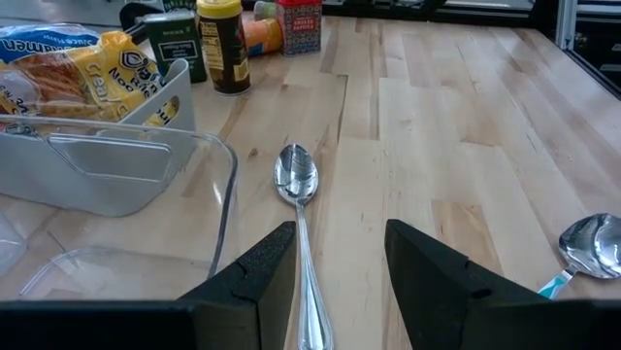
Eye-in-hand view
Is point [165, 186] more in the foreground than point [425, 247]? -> no
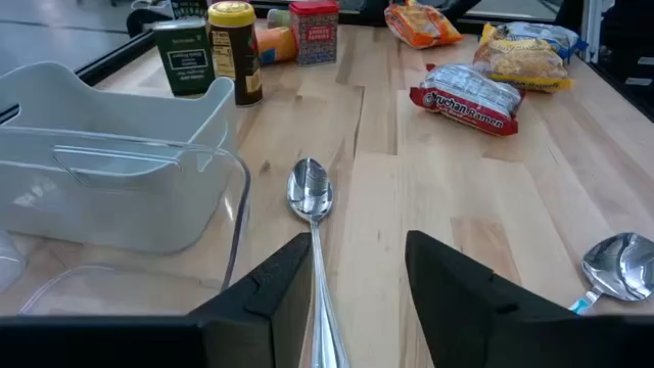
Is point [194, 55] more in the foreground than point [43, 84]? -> no
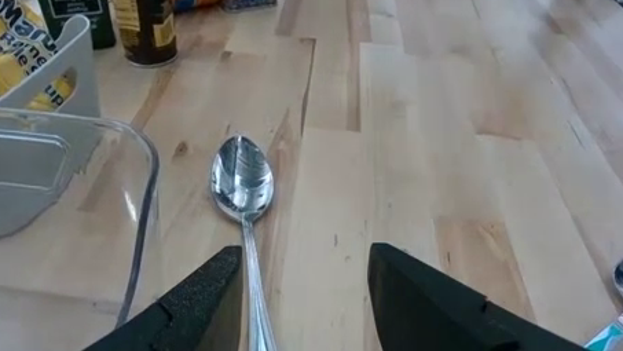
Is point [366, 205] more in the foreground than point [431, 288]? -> no
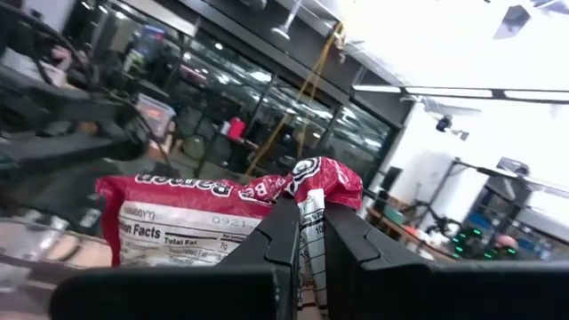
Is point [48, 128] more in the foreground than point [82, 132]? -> yes
